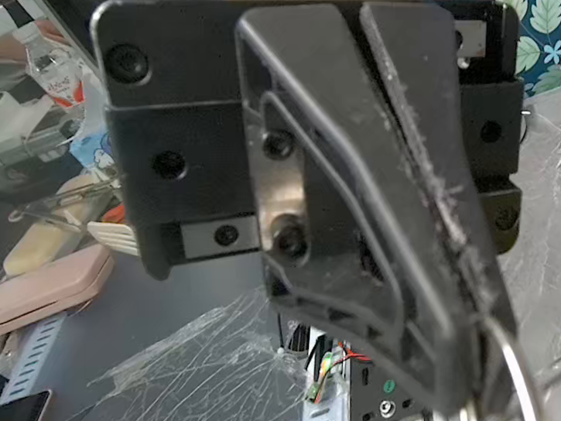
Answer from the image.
Looking through the camera, point (509, 363) is about 60 mm away.
Looking through the camera, point (377, 181) is about 76 mm away.
Looking through the camera, point (238, 371) is about 566 mm away.
Looking through the camera, point (87, 369) is about 691 mm away.
Looking through the camera, point (168, 21) is about 114 mm away.
Looking through the camera, point (197, 251) is about 150 mm away.
The depth of point (423, 309) is 64 mm.
Between point (509, 363) and point (87, 369), the distance is 682 mm.
